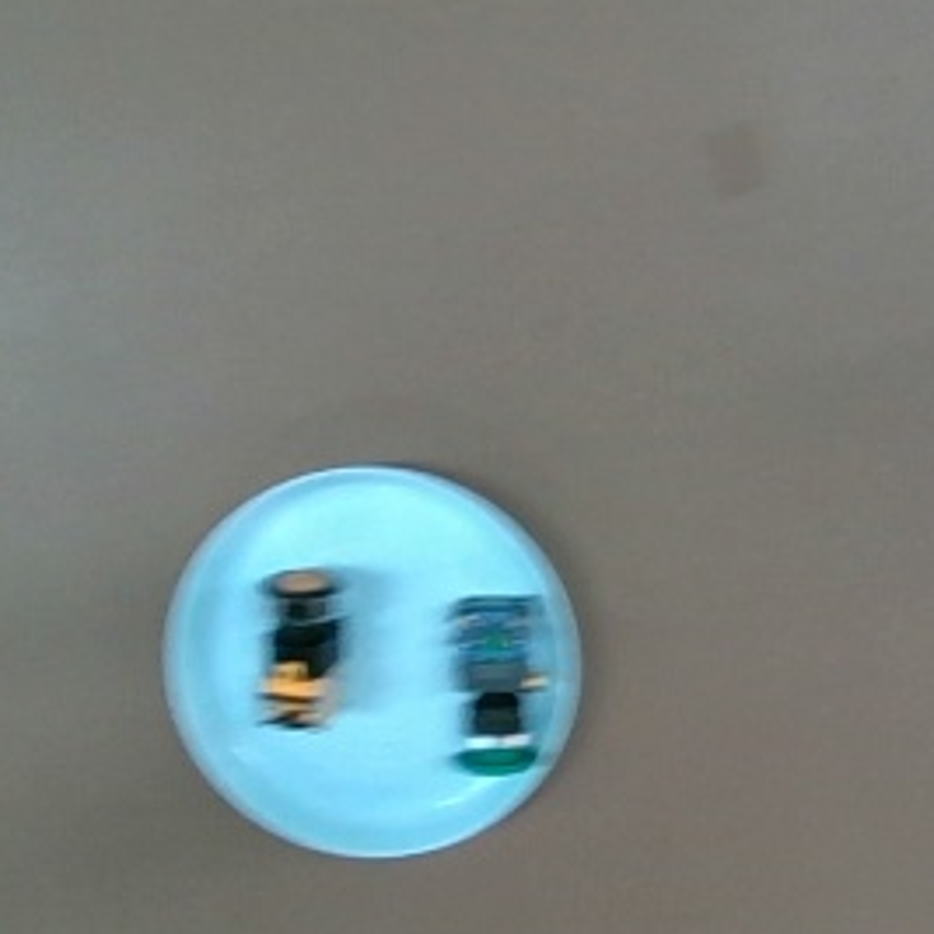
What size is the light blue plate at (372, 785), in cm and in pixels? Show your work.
Real span ≈ 19.2 cm
Edge pixels: (166, 661), (578, 661)
Span in the image = 578 − 166 = 412 px
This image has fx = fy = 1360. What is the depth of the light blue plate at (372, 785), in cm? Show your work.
Distance = focal length × real span ÷ span in the image = 1360 × 19.2 ÷ 412 = 63.4 cm
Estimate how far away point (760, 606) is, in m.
0.634
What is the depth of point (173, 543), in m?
0.637
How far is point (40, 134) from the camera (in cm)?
61.0
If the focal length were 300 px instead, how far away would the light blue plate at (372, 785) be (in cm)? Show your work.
Distance = focal length × real span ÷ span in the image = 300 × 19.2 ÷ 412 = 14.0 cm
